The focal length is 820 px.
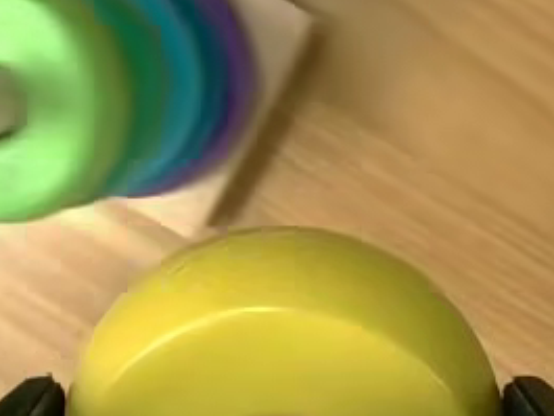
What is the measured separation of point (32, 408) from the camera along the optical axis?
0.285 feet

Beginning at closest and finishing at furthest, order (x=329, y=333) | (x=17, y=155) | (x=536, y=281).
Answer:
(x=329, y=333) → (x=17, y=155) → (x=536, y=281)

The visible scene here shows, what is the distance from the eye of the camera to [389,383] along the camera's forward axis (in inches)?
3.26

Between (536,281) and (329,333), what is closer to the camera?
(329,333)

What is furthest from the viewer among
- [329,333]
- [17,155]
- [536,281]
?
[536,281]

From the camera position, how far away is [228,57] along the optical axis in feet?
0.755

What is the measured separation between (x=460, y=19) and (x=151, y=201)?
119mm

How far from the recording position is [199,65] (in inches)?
8.32

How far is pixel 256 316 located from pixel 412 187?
201 millimetres

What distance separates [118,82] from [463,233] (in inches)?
5.85

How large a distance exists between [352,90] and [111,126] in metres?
0.120

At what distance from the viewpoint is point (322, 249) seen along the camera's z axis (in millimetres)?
91

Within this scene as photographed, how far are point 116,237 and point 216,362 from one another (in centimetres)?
21.9

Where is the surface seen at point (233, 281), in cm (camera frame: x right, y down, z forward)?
(-0.5, 0.7, 8.5)

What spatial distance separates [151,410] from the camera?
84mm

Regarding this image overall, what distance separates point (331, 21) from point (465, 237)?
8.6 cm

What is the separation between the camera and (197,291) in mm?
85

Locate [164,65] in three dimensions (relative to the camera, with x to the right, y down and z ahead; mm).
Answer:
(-27, -34, 193)

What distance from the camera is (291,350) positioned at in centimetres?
8.2

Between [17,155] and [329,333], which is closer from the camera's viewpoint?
[329,333]

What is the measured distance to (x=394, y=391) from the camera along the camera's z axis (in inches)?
3.27

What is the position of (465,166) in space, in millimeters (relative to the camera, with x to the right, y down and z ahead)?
(63, -14, 272)

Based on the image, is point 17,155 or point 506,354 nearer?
point 17,155
